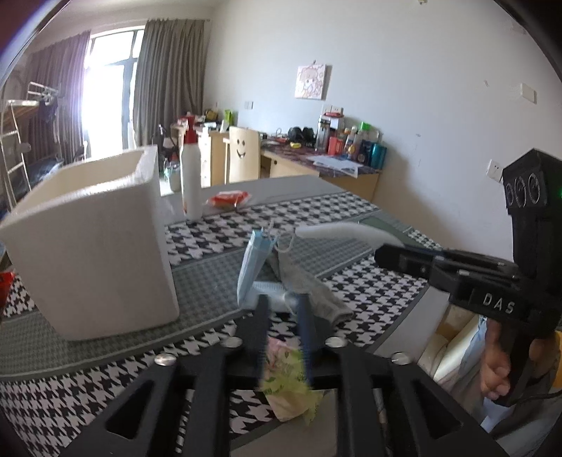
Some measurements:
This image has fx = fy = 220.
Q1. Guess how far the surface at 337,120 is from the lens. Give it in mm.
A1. roughly 1209 mm

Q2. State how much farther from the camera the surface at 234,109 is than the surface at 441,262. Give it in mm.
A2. roughly 2135 mm

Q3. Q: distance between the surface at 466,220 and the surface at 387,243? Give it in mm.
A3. roughly 1136 mm

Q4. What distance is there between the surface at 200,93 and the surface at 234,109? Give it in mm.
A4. roughly 1329 mm

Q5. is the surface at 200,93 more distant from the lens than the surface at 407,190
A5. yes

